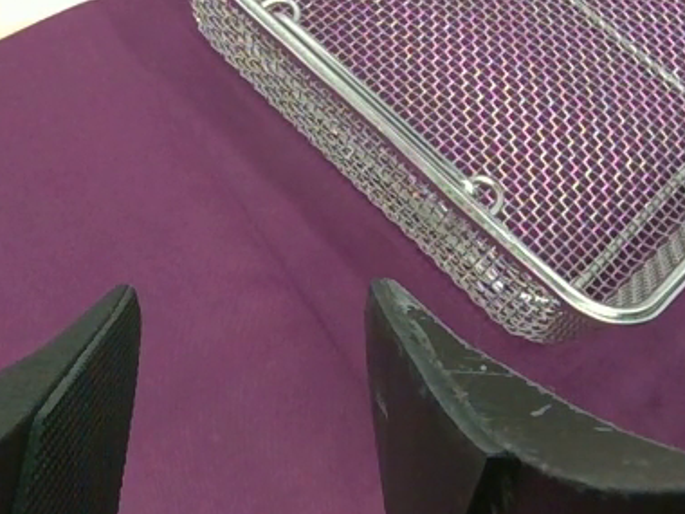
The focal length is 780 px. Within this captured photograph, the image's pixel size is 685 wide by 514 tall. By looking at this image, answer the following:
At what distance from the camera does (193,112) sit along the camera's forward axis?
1.184 feet

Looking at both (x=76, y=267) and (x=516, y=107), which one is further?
(x=516, y=107)

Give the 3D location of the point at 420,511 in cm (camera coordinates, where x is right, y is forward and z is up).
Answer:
(0.9, 10.0, -3.1)

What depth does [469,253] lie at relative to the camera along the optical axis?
0.32 meters

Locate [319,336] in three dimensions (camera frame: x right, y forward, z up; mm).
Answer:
(-11, 334, -33)

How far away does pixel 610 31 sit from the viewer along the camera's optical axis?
0.42m

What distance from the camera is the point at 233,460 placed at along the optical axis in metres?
0.31

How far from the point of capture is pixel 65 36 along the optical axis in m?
0.36

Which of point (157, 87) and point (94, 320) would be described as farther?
point (157, 87)

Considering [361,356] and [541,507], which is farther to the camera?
[361,356]

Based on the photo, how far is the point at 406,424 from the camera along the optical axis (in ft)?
0.36

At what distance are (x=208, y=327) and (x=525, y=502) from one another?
272 mm

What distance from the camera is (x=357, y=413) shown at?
326 millimetres

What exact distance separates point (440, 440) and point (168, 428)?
23.9cm

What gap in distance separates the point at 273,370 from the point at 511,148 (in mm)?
158

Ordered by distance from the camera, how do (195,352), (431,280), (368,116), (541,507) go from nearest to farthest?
(541,507) → (368,116) → (195,352) → (431,280)

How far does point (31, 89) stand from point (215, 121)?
0.09 meters

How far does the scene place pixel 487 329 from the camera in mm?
348

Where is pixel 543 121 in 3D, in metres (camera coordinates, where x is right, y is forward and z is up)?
(0.097, 0.392, 0.067)

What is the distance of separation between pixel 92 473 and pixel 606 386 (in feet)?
0.94

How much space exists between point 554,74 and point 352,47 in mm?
104

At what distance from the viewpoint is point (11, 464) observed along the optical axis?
0.07m

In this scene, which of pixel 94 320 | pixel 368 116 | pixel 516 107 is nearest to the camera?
pixel 94 320
